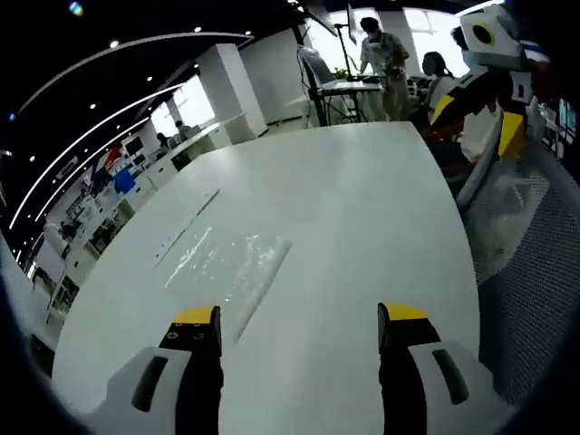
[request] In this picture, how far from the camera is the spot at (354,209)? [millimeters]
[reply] Around 227 millimeters.
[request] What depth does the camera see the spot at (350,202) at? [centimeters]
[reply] Around 24 centimeters.
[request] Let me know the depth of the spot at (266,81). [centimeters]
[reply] Around 296 centimeters.
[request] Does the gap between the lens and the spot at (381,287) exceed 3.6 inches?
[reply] Yes.
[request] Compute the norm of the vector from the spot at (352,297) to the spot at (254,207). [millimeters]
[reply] Around 206 millimeters.
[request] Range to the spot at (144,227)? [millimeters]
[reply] Around 489 millimeters.
